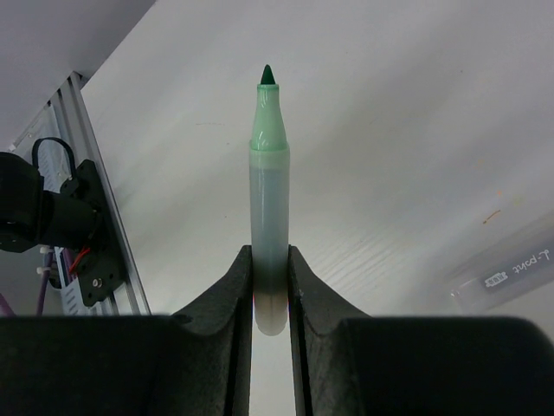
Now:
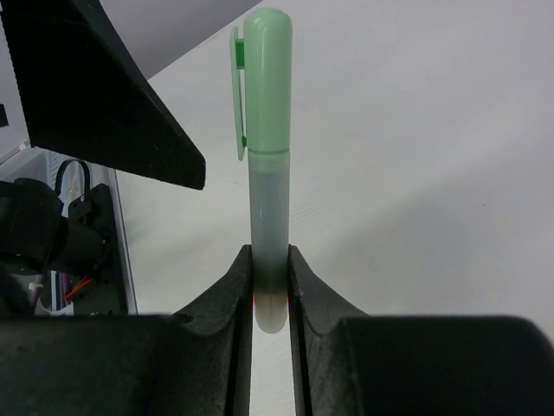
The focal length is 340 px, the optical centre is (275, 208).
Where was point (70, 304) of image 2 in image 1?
[76, 278]
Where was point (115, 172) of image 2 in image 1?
[98, 147]
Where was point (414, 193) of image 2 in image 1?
[387, 81]
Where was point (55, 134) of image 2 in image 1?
moved
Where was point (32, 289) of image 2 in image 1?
[41, 272]
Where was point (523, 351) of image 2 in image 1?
on the gripper
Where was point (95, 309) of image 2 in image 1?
[97, 276]
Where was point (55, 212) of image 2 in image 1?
[35, 180]
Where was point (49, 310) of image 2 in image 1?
[59, 288]
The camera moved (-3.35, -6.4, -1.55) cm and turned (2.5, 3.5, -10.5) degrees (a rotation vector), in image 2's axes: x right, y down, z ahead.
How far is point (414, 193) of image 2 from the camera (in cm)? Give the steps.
Match in image 1: (387, 81)
Lens distortion: small
Without the rotation = (387, 81) rotated by (-2.5, -3.5, 10.5) degrees = (382, 120)
Parallax in y = 120 - 193 = -73 px
Pixels from centre = 120 - 208 = -88 px
Depth = (focal length * move down - pixels from centre * move ahead) / parallax = (340 * (-6.4) - (-88) * (-1.55)) / (-73) = (-2176 - 136.4) / (-73) = -2312.4 / (-73) = 31.7 cm
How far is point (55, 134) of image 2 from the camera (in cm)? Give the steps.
Match in image 1: it moved, so can't triangulate
Depth by eye ≈ 13.0 cm
